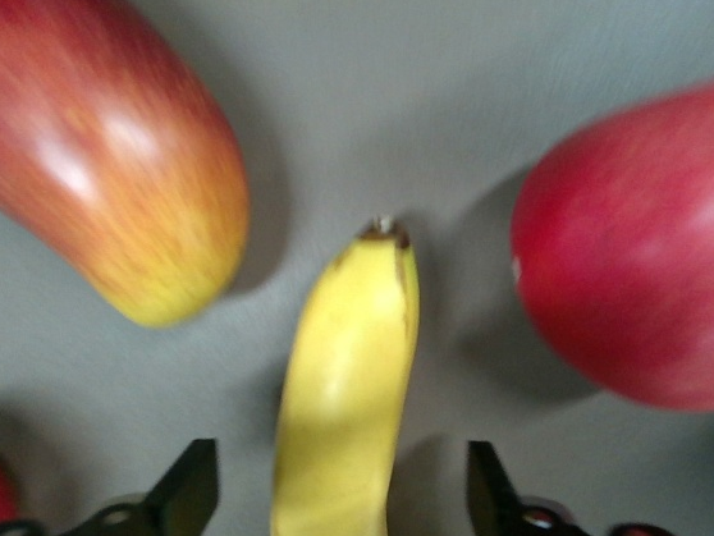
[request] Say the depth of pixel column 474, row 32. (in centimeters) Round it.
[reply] 16cm.
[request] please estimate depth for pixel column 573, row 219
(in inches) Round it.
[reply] I'd say 4in.
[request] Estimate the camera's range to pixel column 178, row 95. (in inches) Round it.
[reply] Maybe 5in.
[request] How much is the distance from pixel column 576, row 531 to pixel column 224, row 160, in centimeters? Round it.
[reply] Around 12cm, point to point.
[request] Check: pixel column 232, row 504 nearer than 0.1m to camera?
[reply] No.
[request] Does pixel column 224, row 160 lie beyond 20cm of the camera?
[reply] No.
